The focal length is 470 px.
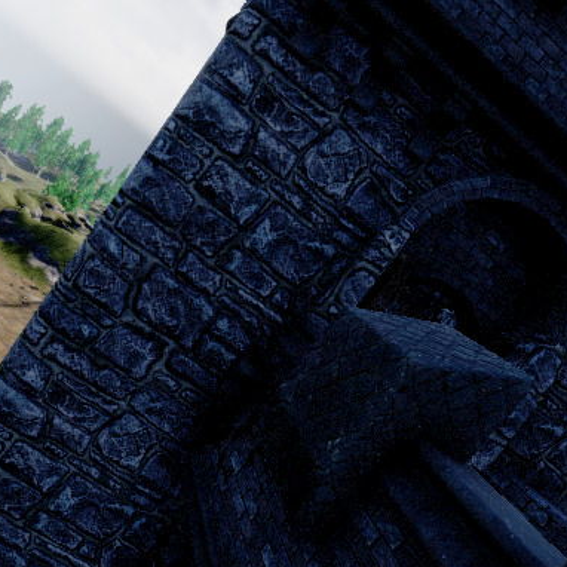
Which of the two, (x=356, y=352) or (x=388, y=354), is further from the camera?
(x=356, y=352)

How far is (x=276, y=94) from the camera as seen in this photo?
635 cm

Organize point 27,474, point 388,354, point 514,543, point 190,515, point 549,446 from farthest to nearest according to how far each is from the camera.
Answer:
1. point 549,446
2. point 27,474
3. point 190,515
4. point 388,354
5. point 514,543

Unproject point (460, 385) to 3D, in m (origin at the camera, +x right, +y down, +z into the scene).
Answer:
(1.46, 0.85, 3.93)

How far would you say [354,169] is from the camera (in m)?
6.59

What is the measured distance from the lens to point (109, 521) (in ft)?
22.8

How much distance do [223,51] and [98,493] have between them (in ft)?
21.3

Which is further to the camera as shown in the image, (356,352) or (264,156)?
(264,156)

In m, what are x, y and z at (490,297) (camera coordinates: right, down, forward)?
(3.53, 0.27, 8.30)

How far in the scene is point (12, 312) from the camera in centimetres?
2520

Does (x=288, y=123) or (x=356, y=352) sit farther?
(x=288, y=123)

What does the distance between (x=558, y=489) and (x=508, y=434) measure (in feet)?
5.09

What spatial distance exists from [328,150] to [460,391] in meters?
3.79

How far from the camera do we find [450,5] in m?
5.97

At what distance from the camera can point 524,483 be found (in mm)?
7319

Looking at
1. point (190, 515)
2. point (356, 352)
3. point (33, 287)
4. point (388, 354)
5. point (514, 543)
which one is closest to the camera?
point (514, 543)

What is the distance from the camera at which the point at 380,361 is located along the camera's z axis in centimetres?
402

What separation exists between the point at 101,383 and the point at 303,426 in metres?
3.66

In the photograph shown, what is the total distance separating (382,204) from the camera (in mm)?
6699

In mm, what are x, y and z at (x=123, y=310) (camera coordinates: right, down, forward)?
(-2236, 399, 6525)

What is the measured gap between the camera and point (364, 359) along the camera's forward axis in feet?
13.7

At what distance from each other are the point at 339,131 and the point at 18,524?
292 inches

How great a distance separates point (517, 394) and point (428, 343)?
85cm
